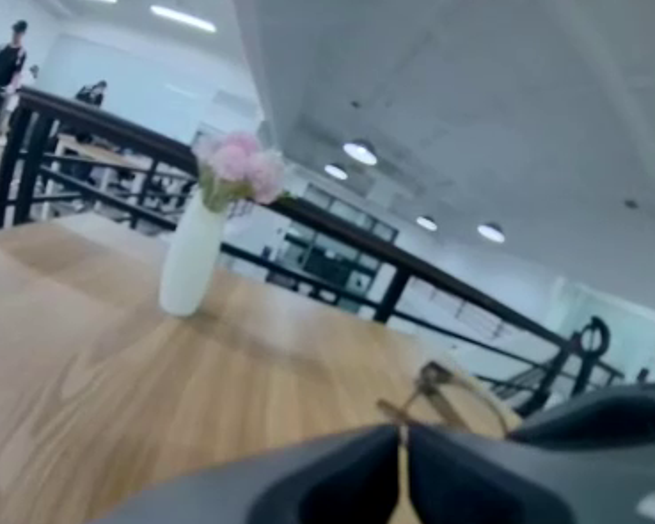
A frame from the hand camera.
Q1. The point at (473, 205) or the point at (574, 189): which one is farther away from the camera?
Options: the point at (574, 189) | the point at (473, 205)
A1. the point at (473, 205)

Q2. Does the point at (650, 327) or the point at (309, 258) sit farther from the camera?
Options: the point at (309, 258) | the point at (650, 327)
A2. the point at (309, 258)

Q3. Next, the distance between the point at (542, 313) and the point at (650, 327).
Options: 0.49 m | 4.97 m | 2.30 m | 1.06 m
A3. 2.30 m

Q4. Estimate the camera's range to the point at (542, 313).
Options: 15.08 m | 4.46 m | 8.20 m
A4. 4.46 m

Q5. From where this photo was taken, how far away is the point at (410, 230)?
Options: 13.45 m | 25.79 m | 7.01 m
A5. 7.01 m

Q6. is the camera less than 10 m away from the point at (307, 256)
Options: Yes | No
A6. Yes

